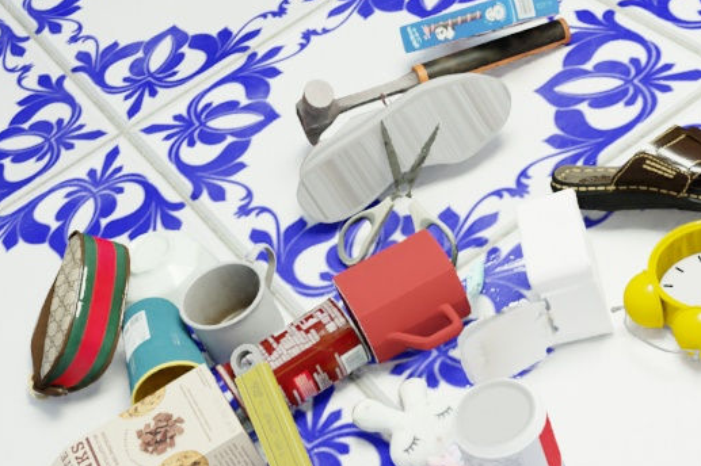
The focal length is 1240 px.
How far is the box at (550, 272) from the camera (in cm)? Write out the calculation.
Edges: (522, 201), (564, 345)
Physical span parallel to the image plane: about 12.8 cm
Apparent span = sqrt((564 - 522)^2 + (345 - 201)^2) = 150 px
Depth = focal length * physical span / apparent span = 1240 * 12.8 / 150 = 105.8 cm
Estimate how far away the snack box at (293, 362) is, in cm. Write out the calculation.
Edges: (229, 404), (357, 326)
Physical span parallel to the image plane: about 13.3 cm
Apparent span = sqrt((357 - 229)^2 + (404 - 326)^2) = 150 px
Depth = focal length * physical span / apparent span = 1240 * 13.3 / 150 = 109.9 cm
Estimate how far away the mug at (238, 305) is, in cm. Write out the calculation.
Edges: (180, 317), (276, 259)
Physical span parallel to the image plane: about 10.6 cm
Apparent span = sqrt((276 - 180)^2 + (317 - 259)^2) = 112 px
Depth = focal length * physical span / apparent span = 1240 * 10.6 / 112 = 117.4 cm
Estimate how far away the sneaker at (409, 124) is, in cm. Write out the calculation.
Edges: (296, 194), (509, 90)
Physical span parallel to the image plane: about 24.0 cm
Apparent span = sqrt((509 - 296)^2 + (194 - 90)^2) = 237 px
Depth = focal length * physical span / apparent span = 1240 * 24.0 / 237 = 125.6 cm
